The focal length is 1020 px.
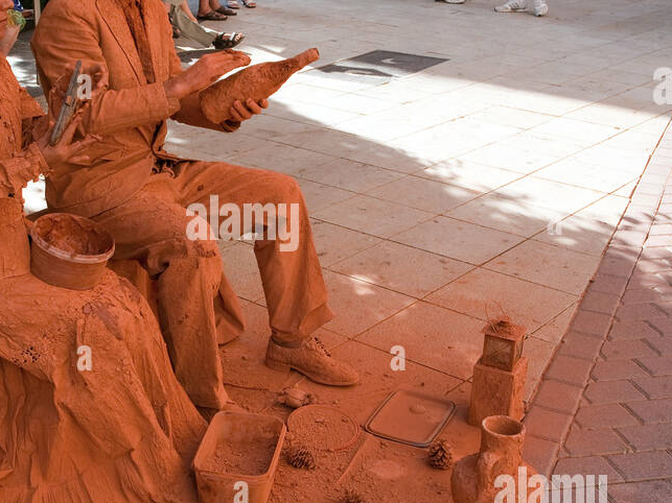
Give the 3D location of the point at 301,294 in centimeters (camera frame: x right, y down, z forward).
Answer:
(-14, 18, 415)

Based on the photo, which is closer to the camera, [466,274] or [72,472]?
[72,472]

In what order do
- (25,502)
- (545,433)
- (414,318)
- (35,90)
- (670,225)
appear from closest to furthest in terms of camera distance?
1. (25,502)
2. (545,433)
3. (414,318)
4. (670,225)
5. (35,90)

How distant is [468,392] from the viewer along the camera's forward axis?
428 centimetres

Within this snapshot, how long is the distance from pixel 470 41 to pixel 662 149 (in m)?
3.89

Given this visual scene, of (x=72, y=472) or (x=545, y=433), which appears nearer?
(x=72, y=472)

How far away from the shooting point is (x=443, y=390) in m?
4.29

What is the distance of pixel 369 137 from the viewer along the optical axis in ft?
25.5

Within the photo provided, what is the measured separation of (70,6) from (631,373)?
2824 millimetres

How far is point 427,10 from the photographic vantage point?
1303 cm

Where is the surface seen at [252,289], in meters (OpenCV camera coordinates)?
(-0.43, 0.19, 5.16)

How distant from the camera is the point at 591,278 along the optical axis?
18.1 feet

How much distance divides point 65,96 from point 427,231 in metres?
3.20

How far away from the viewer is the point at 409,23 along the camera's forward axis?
1214 cm

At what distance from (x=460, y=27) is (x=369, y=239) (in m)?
6.88

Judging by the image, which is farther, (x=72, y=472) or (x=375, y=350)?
(x=375, y=350)

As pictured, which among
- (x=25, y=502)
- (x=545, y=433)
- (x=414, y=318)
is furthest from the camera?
(x=414, y=318)

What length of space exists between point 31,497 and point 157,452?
0.43 m

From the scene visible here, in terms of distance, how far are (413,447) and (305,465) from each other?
0.46m

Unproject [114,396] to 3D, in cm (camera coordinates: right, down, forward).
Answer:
(-71, 46, 321)

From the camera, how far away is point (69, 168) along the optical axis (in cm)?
365

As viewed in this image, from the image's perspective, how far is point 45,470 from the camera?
3203 millimetres

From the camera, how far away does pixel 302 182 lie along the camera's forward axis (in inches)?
266
